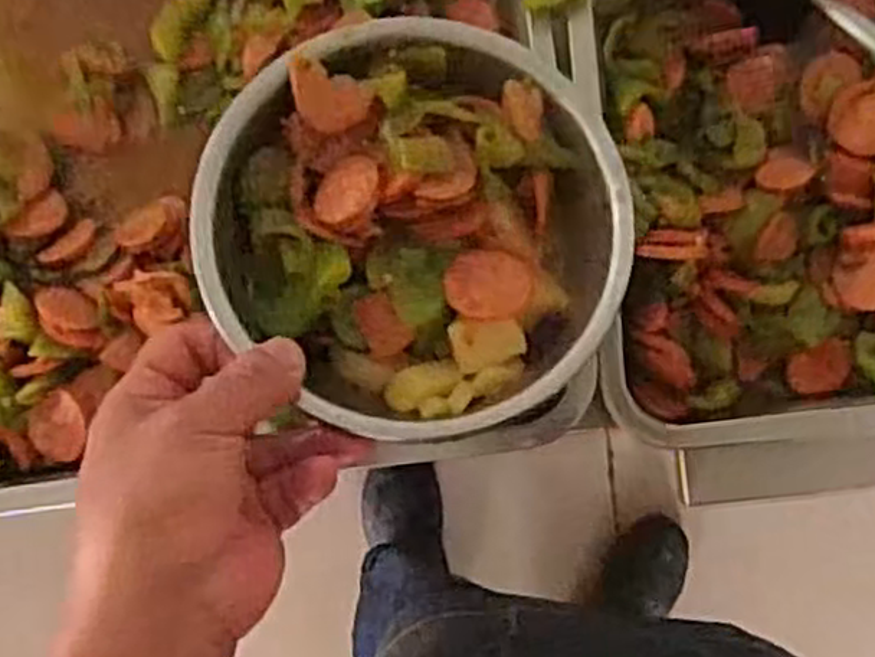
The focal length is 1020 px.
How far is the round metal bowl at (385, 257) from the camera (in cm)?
43.3
